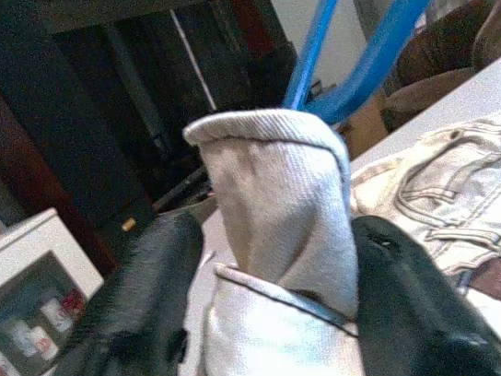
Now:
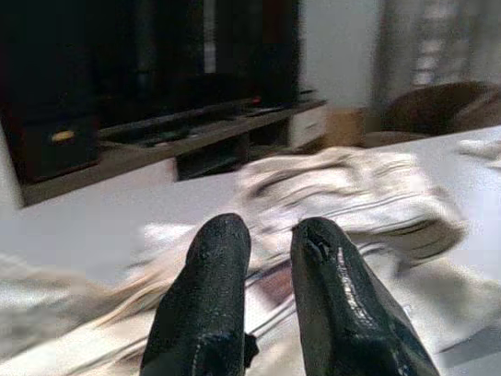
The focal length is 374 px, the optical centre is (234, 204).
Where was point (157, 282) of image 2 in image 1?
hidden
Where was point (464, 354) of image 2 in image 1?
out of view
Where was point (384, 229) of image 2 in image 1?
out of view
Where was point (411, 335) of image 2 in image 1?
on the gripper
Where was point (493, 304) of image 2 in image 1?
out of view
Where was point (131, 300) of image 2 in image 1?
hidden
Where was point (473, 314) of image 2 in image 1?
out of view
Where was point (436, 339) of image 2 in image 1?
out of view
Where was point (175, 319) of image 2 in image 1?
on the gripper
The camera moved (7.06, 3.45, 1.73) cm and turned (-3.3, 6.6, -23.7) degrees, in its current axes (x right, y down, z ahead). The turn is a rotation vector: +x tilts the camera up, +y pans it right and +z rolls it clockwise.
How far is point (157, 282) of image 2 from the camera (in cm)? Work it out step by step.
Match in image 1: hidden, so can't triangulate
Depth by eye ≈ 23.4 cm
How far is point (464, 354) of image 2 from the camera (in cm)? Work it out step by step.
Match in image 1: out of view, so can't triangulate
Depth by eye ≈ 25.5 cm
